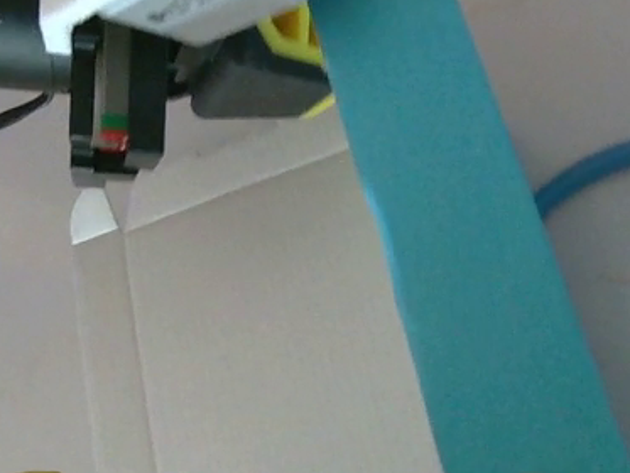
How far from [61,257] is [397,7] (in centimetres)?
28.8

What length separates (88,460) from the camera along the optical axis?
0.321 metres

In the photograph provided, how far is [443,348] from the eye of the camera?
109 millimetres

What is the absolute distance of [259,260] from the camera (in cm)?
29.7

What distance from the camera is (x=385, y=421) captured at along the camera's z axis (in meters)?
0.252

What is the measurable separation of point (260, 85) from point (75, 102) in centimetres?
4.9

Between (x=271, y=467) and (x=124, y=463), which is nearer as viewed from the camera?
(x=271, y=467)

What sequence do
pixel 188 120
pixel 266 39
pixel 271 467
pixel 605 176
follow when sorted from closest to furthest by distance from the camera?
pixel 266 39, pixel 605 176, pixel 271 467, pixel 188 120

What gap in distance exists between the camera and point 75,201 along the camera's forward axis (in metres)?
0.368

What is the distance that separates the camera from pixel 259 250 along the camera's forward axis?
298 millimetres

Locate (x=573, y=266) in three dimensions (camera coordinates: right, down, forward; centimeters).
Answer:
(8.9, 1.0, 23.2)

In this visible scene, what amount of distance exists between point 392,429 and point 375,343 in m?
0.034

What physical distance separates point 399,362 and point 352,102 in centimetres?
15.1

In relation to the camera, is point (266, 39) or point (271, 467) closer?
point (266, 39)

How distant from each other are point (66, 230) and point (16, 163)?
0.072 m

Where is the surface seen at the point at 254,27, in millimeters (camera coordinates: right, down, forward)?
(-15, -52, 167)

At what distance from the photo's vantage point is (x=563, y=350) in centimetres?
10.4

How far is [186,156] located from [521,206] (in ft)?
0.802

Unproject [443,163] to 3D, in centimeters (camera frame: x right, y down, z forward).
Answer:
(2.2, -1.3, 11.8)

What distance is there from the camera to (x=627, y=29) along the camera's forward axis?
242 mm

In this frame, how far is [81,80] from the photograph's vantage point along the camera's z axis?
154mm

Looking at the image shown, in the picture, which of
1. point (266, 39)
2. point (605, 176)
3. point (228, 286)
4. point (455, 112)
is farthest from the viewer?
point (228, 286)

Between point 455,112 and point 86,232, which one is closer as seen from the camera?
point 455,112
